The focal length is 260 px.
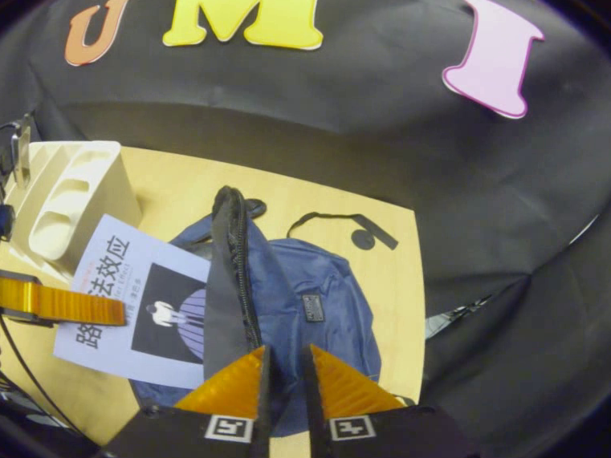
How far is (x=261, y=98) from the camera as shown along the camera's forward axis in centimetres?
47.3

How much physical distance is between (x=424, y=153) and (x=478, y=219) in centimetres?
24.5

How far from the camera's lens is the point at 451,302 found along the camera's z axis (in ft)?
2.681

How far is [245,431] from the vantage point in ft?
0.175

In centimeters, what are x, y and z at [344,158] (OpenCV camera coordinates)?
(8.8, -17.8, 56.2)

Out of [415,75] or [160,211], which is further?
[160,211]

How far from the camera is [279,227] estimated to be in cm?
54.6

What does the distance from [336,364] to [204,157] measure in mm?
692

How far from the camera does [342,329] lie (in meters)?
0.347

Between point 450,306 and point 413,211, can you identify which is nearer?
point 413,211

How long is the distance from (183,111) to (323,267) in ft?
1.709

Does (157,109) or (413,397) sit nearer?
(413,397)

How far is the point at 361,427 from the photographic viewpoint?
0.056 m

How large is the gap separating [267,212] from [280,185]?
0.338 feet

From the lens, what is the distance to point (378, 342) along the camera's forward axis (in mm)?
407

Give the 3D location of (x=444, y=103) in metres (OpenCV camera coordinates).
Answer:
(0.250, -0.259, 0.377)

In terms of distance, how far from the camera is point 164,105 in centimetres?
52.2

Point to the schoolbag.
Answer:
[319, 289]
